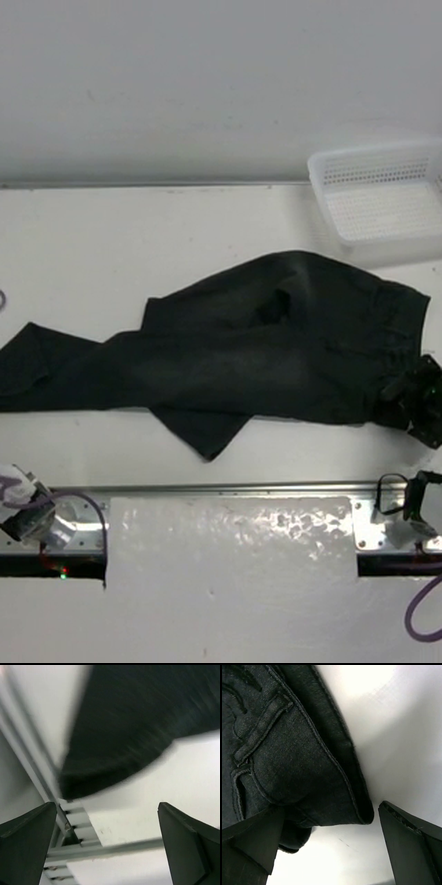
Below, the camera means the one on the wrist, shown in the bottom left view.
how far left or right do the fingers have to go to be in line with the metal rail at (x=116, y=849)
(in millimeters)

Right by 11 mm

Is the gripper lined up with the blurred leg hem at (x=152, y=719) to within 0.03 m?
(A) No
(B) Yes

(A) No

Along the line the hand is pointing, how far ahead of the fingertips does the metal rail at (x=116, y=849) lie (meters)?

0.015 m

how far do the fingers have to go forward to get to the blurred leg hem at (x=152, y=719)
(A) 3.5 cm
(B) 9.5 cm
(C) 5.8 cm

(C) 5.8 cm

